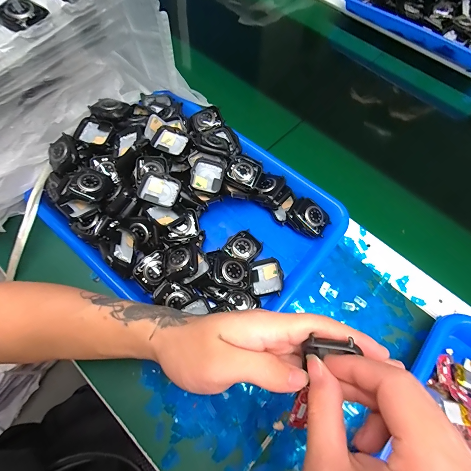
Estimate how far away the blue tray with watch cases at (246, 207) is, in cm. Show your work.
Opposite edges: (63, 134), (287, 302)
True size ≈ 33.5 cm
Apparent size = sqrt((287 - 63)^2 + (302 - 134)^2) = 280 px
Focal length ≈ 280 px
Depth = focal length * true size / apparent size = 280 * 33.5 / 280 = 33.5 cm
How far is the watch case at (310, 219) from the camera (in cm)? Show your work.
Opposite edges: (290, 206), (325, 228)
True size ≈ 4.9 cm
Apparent size = sqrt((325 - 290)^2 + (228 - 206)^2) = 41 px
Depth = focal length * true size / apparent size = 280 * 4.9 / 41 = 33.5 cm
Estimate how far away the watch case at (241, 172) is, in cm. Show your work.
Opposite edges: (228, 165), (259, 179)
True size ≈ 4.2 cm
Apparent size = sqrt((259 - 228)^2 + (179 - 165)^2) = 34 px
Depth = focal length * true size / apparent size = 280 * 4.2 / 34 = 34.6 cm
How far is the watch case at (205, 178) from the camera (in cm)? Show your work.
Opposite edges: (207, 159), (207, 193)
True size ≈ 4.2 cm
Apparent size = 193 - 159 = 34 px
Depth = focal length * true size / apparent size = 280 * 4.2 / 34 = 34.6 cm
